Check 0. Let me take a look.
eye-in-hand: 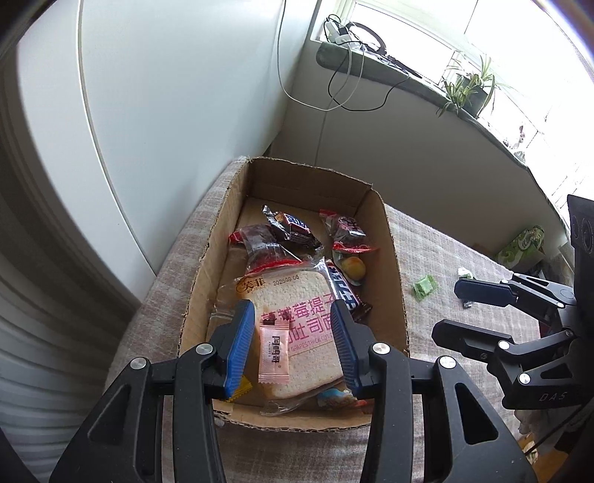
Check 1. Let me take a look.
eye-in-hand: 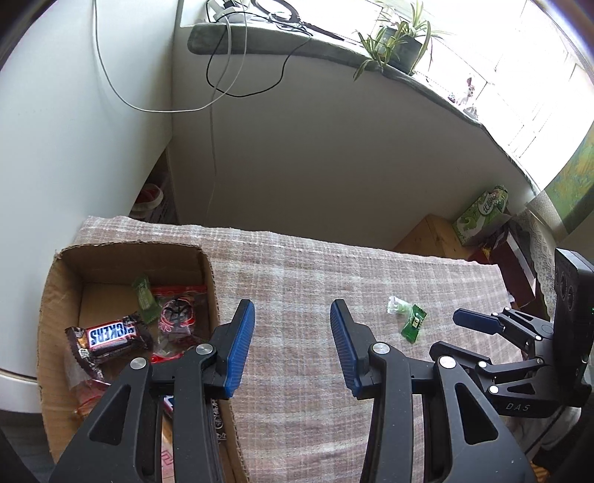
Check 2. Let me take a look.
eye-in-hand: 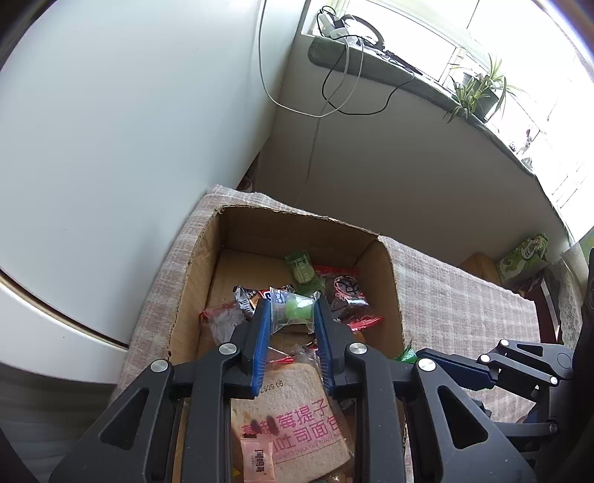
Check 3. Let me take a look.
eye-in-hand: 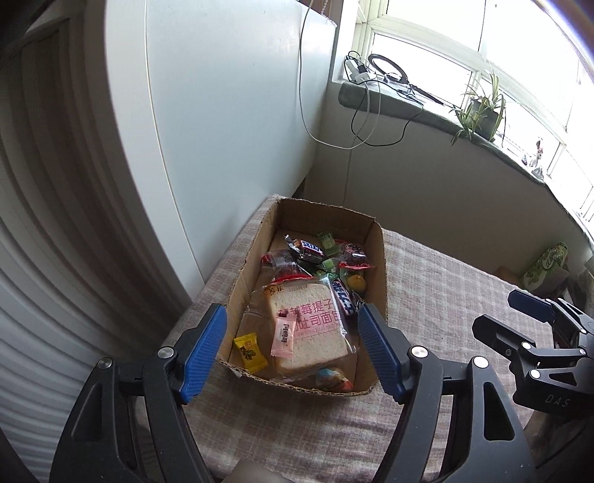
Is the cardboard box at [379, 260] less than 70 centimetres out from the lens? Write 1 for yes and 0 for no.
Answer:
1
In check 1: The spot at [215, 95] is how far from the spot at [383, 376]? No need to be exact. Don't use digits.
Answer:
fifty-eight centimetres
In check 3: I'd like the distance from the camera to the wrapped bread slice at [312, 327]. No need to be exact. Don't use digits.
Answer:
twenty-four centimetres
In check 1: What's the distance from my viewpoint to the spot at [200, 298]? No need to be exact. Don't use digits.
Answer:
twenty centimetres
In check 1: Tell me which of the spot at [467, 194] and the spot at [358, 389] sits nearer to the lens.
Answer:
the spot at [358, 389]
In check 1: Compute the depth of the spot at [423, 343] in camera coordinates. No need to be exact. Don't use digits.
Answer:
twenty-five centimetres
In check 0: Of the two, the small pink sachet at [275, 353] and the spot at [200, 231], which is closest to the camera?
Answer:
the small pink sachet at [275, 353]
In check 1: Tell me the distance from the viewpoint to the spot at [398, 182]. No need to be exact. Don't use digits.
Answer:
sixty-eight centimetres
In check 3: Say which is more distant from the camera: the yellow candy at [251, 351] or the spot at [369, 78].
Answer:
the spot at [369, 78]
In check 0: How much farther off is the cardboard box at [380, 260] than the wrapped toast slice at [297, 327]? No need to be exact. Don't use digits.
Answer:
six centimetres
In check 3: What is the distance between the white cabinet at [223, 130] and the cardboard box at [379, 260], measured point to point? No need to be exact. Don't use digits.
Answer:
twenty-seven centimetres
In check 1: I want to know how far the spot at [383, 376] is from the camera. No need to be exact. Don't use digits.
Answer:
six centimetres
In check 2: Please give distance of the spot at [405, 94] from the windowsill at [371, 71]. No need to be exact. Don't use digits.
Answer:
ten centimetres
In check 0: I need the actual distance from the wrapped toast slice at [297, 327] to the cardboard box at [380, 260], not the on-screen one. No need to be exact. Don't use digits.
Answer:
twelve centimetres
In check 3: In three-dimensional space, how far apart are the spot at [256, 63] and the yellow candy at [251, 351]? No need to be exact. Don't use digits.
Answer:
thirty-seven centimetres
